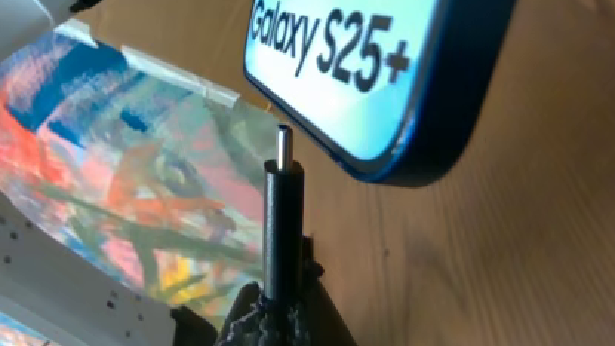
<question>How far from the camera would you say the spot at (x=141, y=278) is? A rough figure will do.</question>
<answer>51 in</answer>
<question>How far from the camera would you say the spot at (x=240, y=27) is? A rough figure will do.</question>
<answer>32 in</answer>
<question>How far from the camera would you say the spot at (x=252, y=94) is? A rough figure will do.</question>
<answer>35 in</answer>
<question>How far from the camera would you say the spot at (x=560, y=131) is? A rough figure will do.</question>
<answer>13 in</answer>
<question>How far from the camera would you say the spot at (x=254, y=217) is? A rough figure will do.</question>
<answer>45 in</answer>
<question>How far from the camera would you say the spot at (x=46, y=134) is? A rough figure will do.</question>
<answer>39 in</answer>
